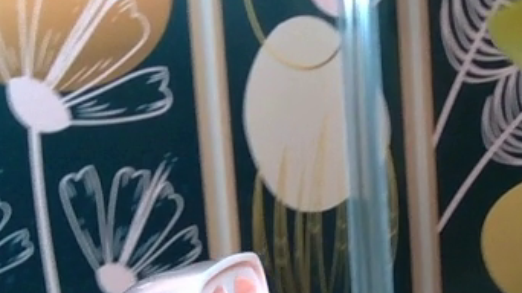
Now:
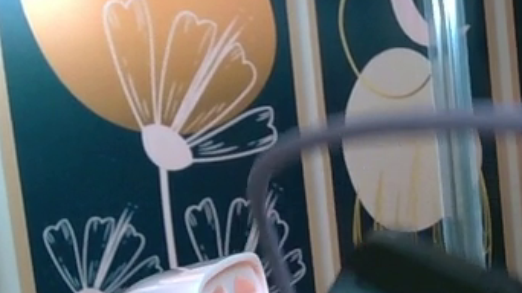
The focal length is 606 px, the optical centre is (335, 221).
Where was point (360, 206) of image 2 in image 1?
[262, 183]
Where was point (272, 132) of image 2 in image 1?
[166, 96]
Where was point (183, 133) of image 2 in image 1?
[60, 90]
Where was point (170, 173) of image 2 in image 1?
[42, 135]
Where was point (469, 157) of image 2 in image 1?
[377, 136]
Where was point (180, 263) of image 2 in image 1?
[55, 239]
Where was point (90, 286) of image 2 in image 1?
out of view
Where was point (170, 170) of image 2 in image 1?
[42, 131]
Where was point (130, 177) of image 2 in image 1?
out of view
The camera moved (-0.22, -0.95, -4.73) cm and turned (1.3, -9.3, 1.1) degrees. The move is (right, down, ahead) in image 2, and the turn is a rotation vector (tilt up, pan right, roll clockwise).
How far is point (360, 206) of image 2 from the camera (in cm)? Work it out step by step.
Same point in image 1: (262, 183)
Lens distortion: small
Without the rotation = (262, 183) rotated by (-1.3, 9.3, -1.1) degrees = (360, 197)
Shift in y = 197 − 206 = -9 px, too small to triangulate
Depth ≈ 77.3 cm
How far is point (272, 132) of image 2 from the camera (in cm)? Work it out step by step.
Same point in image 1: (166, 96)
Lens distortion: small
Without the rotation = (166, 96) rotated by (-1.3, 9.3, -1.1) degrees = (267, 116)
Shift in y = 116 − 132 = -16 px
Pixels from centre = 116 − 221 = -105 px
Depth = (focal length × move down − pixels from centre × move ahead) ÷ shift = (606 × (-0.95) − (-105) × (-4.73)) ÷ (-16) = (-575.7 − 496.65) ÷ (-16) = -1072.35 ÷ (-16) = 67.0 cm
